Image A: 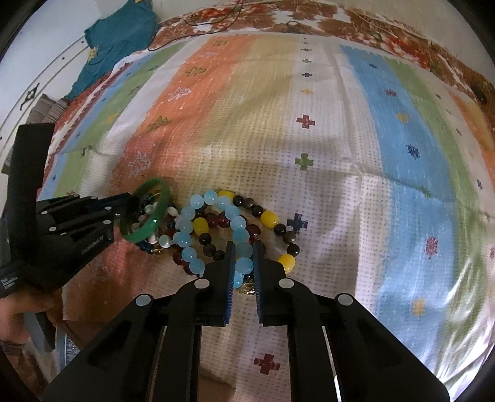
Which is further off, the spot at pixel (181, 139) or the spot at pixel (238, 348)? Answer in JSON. {"result": "spot at pixel (181, 139)"}
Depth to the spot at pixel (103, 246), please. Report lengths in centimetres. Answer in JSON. {"result_cm": 10.4}
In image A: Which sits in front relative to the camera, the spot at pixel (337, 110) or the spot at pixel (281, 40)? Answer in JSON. {"result": "spot at pixel (337, 110)"}
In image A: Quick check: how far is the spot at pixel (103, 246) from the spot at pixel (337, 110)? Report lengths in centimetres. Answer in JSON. {"result_cm": 26.3}
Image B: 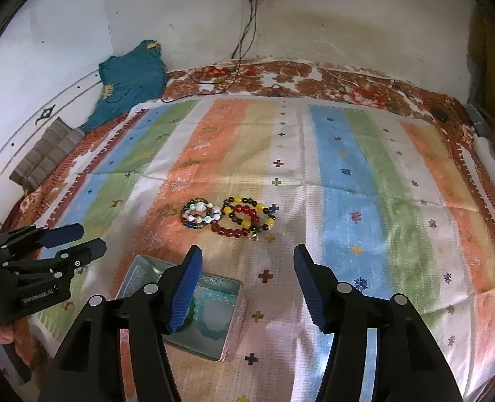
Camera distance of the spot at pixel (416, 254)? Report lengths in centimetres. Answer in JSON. {"result_cm": 23.9}
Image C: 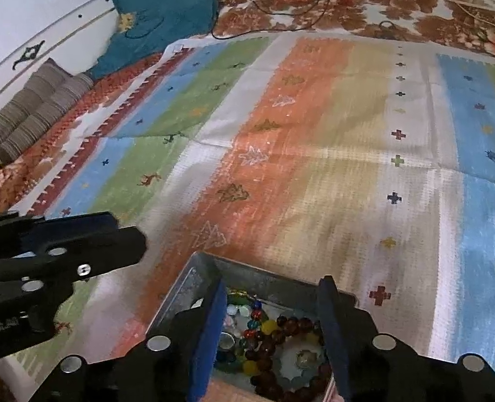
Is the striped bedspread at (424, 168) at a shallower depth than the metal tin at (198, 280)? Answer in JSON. {"result": false}
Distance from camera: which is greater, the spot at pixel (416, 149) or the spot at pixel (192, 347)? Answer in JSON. {"result": "spot at pixel (416, 149)"}
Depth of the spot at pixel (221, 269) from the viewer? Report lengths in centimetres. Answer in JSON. {"result_cm": 25.4}
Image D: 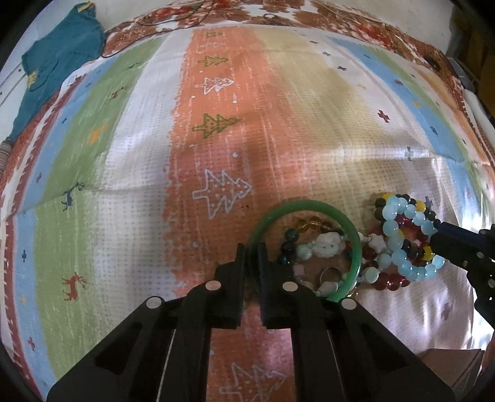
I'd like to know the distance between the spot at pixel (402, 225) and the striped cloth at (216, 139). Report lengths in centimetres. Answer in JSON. {"result_cm": 16.7}
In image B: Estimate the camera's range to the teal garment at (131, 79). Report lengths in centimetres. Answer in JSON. {"result_cm": 73.9}
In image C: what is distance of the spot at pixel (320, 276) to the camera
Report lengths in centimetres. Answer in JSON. {"result_cm": 27.6}
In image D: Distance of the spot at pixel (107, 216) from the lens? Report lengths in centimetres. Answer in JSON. {"result_cm": 11.5}
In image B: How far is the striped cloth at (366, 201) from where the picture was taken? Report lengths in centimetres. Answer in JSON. {"result_cm": 32.0}
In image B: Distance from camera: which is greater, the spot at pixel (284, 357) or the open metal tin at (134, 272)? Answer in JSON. {"result": "open metal tin at (134, 272)"}
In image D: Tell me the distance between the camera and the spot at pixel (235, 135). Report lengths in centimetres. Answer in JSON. {"result_cm": 14.9}
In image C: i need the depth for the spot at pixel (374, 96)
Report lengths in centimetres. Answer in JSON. {"result_cm": 43.3}
